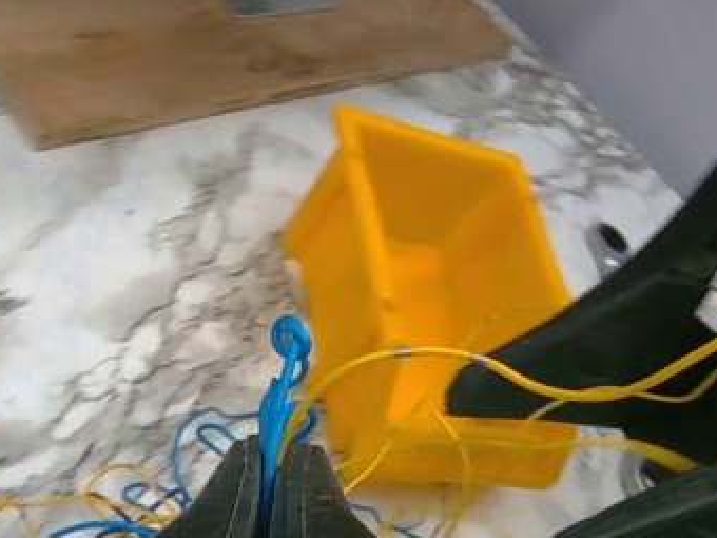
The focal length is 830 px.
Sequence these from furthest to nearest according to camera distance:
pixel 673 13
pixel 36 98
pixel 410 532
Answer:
pixel 673 13, pixel 36 98, pixel 410 532

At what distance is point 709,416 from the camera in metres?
0.272

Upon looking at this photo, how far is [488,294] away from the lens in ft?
1.523

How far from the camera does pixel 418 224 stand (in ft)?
1.620

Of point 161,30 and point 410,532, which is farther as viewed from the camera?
point 161,30

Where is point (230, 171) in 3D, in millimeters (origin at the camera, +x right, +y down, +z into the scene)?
(-72, -54, 472)

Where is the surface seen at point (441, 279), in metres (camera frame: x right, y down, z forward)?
(0.050, 0.007, 0.503)

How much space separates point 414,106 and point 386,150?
0.593 ft

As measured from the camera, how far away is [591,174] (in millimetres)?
679

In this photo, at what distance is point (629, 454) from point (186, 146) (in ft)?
1.038

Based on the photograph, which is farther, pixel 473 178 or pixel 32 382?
pixel 473 178

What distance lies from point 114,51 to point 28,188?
0.111 metres

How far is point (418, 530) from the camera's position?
0.385m

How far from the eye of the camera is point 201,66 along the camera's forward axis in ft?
1.630

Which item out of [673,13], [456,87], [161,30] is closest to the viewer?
[161,30]

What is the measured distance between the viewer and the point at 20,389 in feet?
1.083

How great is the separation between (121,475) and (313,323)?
13.8 cm

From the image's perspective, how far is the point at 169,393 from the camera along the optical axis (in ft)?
1.195

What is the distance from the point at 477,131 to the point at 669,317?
37.2cm

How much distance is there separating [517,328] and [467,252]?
7.1cm

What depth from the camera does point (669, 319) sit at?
0.915ft

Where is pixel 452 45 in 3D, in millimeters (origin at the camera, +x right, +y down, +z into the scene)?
(72, -172, 669)

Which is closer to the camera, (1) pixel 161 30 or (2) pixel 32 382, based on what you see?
(2) pixel 32 382
